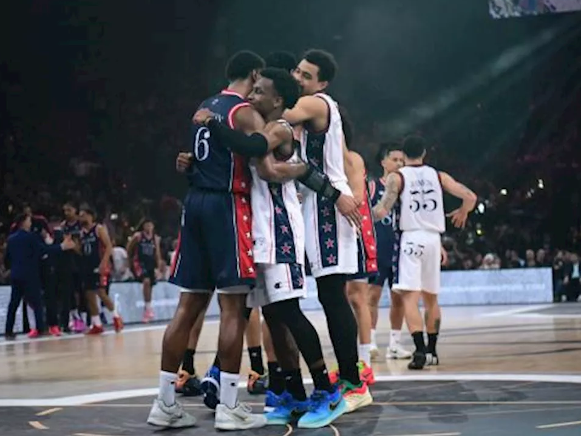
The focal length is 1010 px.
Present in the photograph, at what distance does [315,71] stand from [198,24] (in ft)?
64.9

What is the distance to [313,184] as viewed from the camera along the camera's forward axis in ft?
16.8

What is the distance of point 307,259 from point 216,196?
0.78 metres

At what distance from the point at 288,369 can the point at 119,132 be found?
21095 mm

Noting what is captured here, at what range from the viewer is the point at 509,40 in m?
29.0

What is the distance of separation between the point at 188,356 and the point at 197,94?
2087cm

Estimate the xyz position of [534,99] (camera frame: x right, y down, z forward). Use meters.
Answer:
(7.27, -3.52, 30.02)

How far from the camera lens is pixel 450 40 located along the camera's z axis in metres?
28.2

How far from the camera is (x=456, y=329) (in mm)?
11765

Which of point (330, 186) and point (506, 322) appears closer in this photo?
point (330, 186)

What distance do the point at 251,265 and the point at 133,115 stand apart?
21.7 meters

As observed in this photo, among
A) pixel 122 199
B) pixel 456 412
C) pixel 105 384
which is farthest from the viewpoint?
pixel 122 199

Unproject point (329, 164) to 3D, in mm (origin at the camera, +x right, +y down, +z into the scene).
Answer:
(212, -289, 5497)

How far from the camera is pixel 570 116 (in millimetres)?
28840

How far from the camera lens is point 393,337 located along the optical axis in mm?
8432

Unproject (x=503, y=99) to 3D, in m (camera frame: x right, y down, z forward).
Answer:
(6.44, -3.57, 30.43)

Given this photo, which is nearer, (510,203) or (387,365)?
(387,365)

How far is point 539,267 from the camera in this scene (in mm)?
20839

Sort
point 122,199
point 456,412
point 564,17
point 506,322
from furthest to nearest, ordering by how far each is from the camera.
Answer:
1. point 564,17
2. point 122,199
3. point 506,322
4. point 456,412

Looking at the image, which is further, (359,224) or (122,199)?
(122,199)

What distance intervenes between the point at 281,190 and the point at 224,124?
46 centimetres

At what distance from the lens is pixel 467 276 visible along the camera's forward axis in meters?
20.2

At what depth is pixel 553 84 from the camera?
97.6ft
